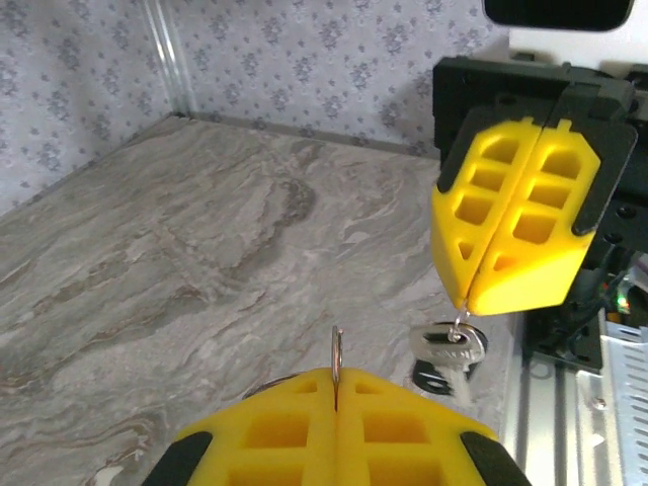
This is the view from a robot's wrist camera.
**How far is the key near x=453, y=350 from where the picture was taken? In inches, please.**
Estimated at 5.1 in.

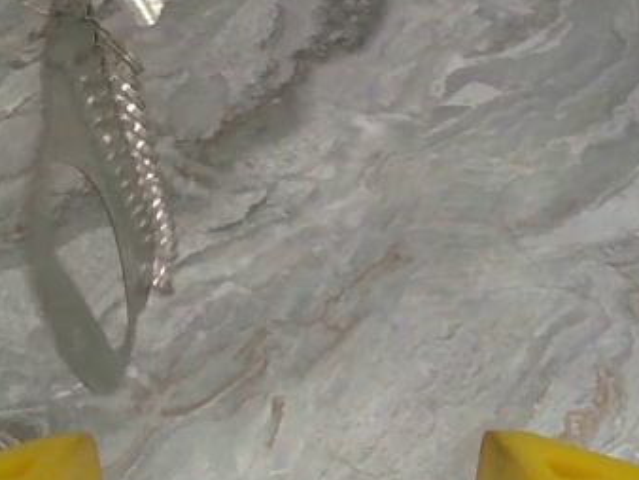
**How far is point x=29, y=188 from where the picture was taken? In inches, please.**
Estimated at 16.3 in.

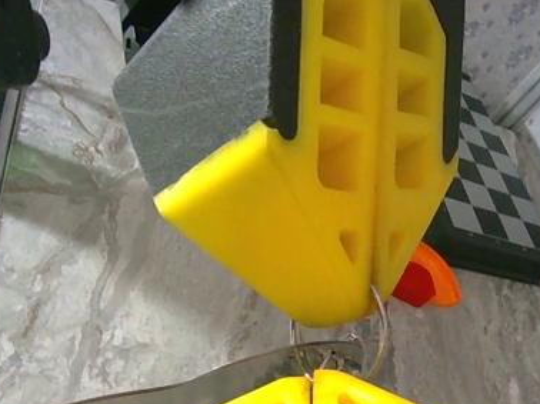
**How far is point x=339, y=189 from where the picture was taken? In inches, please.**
Estimated at 3.7 in.

